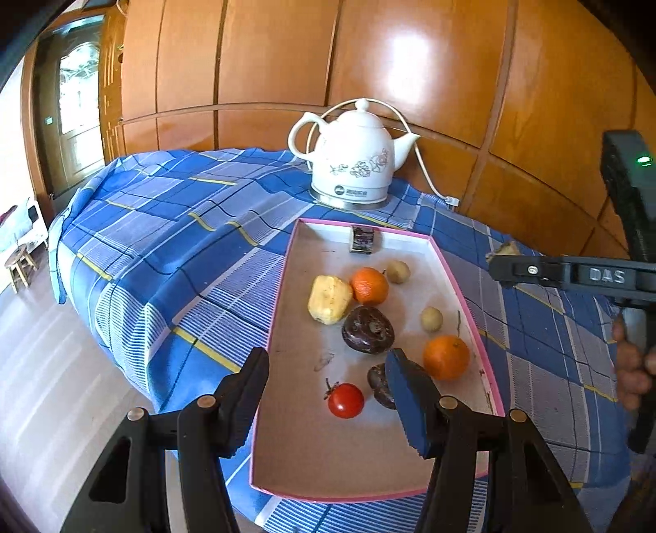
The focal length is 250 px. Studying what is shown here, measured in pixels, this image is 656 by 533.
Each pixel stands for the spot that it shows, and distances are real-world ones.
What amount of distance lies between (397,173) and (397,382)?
22.49 inches

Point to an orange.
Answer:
(369,286)

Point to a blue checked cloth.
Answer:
(164, 230)

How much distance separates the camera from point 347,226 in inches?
12.84

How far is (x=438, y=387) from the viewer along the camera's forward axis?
19.3 centimetres

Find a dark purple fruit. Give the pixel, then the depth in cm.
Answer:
(368, 329), 20.5 cm

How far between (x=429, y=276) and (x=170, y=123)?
102.4cm

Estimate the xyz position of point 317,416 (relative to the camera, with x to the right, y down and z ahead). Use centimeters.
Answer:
(-0.6, 9.6, 16.9)

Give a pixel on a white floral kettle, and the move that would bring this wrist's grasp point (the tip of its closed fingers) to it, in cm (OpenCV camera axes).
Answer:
(353, 160), offset (4.5, -23.8, 24.1)

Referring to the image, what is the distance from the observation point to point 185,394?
0.174 metres

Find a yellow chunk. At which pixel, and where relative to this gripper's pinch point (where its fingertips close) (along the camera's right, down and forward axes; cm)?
(329,299), offset (0.4, -2.2, 9.4)

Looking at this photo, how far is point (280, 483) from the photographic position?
12.7 cm

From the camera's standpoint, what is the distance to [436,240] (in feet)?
1.253

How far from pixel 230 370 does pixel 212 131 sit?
0.806 meters

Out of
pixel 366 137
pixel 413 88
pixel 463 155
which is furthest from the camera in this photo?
pixel 463 155

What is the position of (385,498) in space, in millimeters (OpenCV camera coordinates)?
(35, 126, 106)

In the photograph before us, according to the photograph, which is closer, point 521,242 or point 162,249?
point 162,249

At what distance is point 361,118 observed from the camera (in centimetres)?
35.7

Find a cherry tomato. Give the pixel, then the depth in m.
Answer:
[345, 401], 0.159 m

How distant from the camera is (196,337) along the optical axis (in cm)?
20.3

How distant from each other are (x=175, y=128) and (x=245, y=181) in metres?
0.635

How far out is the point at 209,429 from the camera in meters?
0.063

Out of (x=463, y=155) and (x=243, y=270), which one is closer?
(x=243, y=270)
